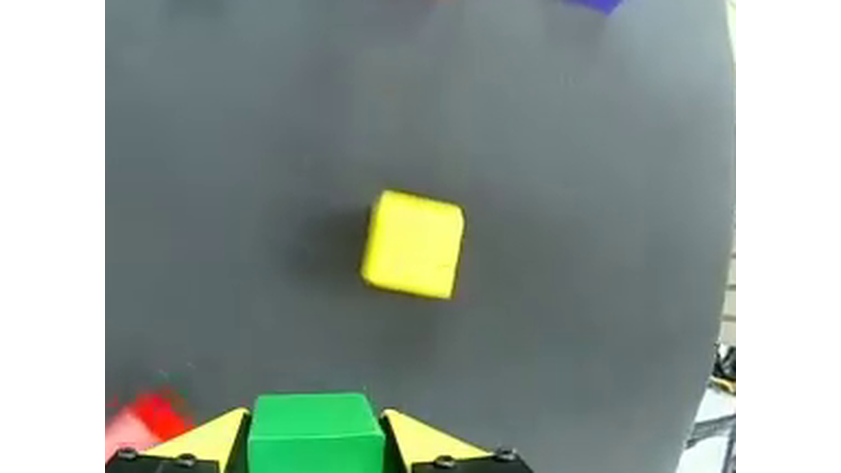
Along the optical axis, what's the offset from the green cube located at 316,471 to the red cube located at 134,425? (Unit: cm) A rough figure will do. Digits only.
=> 5
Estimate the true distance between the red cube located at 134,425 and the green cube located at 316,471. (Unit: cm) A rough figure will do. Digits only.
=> 10
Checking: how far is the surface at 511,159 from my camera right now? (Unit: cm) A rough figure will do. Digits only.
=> 20
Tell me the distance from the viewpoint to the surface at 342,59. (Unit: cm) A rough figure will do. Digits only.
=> 19
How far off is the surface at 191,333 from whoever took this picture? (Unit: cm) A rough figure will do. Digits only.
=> 17
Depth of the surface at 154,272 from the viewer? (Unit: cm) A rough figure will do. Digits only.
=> 17
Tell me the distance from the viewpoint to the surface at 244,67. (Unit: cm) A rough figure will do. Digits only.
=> 18
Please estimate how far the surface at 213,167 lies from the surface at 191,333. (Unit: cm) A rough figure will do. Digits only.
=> 7
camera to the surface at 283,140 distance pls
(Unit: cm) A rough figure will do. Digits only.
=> 18
